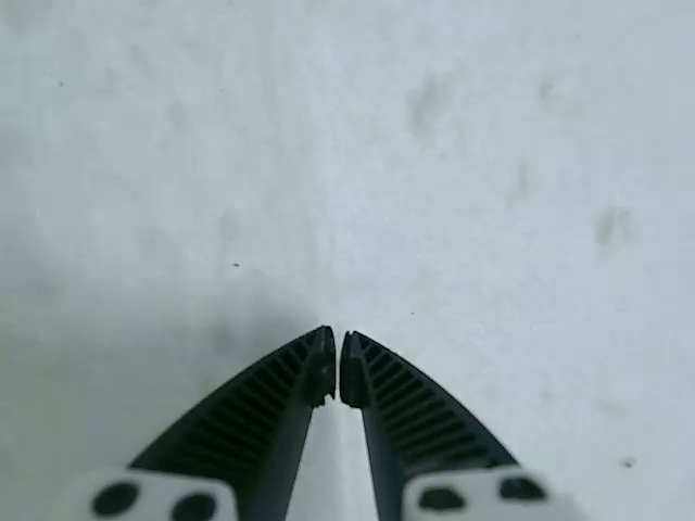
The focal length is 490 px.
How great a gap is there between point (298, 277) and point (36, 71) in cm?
8.4

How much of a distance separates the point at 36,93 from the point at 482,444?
0.432ft

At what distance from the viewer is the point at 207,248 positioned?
0.132 m

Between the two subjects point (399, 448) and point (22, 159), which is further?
point (22, 159)

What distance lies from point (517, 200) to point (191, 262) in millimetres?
103

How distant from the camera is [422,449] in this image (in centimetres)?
8.8

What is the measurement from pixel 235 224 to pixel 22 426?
70 mm

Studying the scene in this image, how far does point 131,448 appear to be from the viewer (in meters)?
0.124

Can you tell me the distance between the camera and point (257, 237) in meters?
0.136

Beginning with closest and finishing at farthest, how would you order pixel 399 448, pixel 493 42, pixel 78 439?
1. pixel 399 448
2. pixel 78 439
3. pixel 493 42

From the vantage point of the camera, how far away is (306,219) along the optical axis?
5.51 inches

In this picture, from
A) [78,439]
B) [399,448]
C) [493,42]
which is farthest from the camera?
[493,42]

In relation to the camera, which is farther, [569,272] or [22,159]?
[569,272]

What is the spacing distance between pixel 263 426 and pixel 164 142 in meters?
0.081

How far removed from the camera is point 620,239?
170mm

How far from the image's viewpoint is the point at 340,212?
14.3 centimetres

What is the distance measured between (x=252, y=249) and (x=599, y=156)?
0.122 metres

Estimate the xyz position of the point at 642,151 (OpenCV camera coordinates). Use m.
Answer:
(0.101, -0.039, 0.175)

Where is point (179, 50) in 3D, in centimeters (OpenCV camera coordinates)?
(-4.9, -5.7, 13.3)

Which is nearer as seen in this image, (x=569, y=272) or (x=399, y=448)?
(x=399, y=448)

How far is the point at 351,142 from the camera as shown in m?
0.145

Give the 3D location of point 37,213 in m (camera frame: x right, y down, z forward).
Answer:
(-0.079, -0.012, 0.121)

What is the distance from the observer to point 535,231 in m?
0.161
